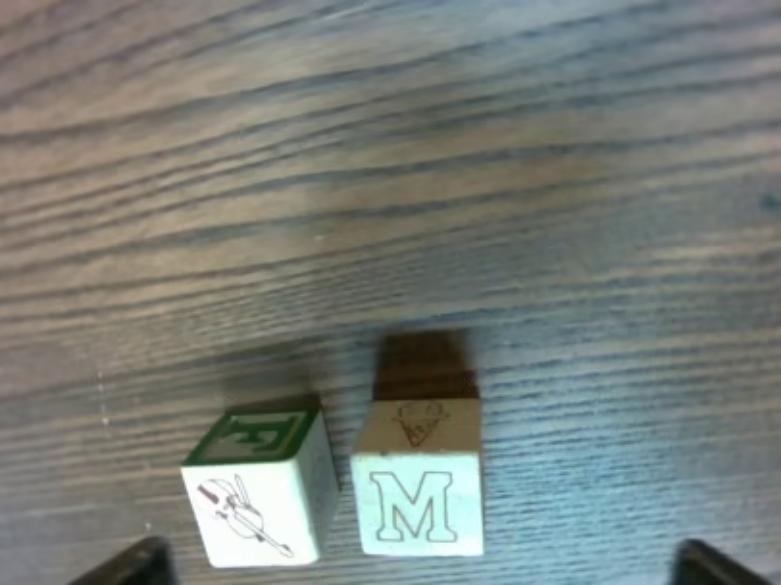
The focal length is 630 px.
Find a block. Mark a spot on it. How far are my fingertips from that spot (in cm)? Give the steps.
Where the fingertips would meet: at (418, 573), depth: about 9.5 cm
Block: at (418, 449), depth: about 14.5 cm
Forward = object depth - fingertip depth = 14.5 - 9.5 = 5.0 cm
Right of the fingertips: about 0.0 cm
Down from the fingertips: about -1.0 cm
Straight-line distance = sqrt(forward^2 + right^2 + down^2) = sqrt(5.0^2 + 0.0^2 + (-1.0)^2) = 5.1 cm
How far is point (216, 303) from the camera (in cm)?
16.7
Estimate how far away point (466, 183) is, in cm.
15.0
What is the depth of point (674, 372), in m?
0.161
